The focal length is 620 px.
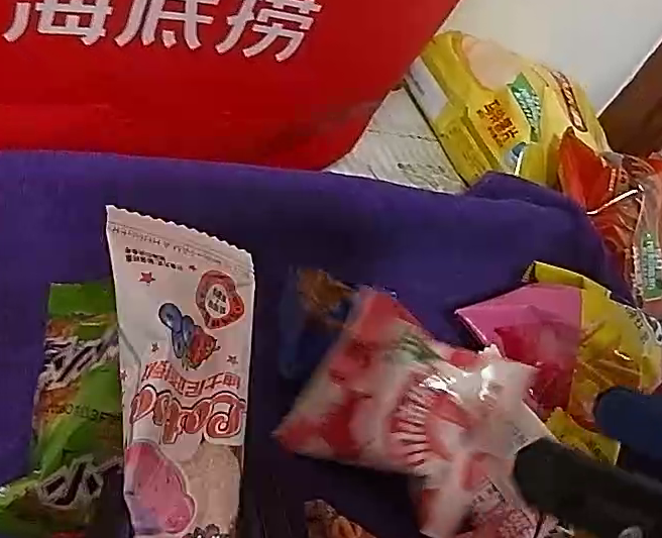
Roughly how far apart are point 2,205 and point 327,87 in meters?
0.123

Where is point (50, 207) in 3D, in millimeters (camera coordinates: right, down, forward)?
(-88, -21, 184)

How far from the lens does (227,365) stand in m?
0.123

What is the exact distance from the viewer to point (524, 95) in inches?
13.80

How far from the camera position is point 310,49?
20.4cm

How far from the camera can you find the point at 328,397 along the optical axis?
198 mm

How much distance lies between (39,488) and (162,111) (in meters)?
0.131

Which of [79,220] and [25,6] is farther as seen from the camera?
[79,220]

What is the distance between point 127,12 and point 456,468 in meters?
0.174

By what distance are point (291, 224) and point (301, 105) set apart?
45 mm

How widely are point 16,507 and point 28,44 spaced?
5.02 inches

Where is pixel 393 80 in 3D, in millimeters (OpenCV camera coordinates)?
(27, -76, 243)

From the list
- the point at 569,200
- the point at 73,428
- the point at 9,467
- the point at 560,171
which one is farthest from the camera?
the point at 560,171

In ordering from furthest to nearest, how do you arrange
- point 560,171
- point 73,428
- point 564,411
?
point 560,171 > point 564,411 > point 73,428

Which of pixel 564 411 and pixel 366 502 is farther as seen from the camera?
pixel 564 411

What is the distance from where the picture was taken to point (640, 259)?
34.0 centimetres

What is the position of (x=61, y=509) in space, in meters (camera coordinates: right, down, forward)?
(-0.060, 0.055, 0.125)

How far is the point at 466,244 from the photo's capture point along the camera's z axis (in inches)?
11.17

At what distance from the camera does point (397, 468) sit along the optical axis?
19.6cm

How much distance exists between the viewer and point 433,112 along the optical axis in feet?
1.231

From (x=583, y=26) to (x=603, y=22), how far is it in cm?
2.8

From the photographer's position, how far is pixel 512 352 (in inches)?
9.90
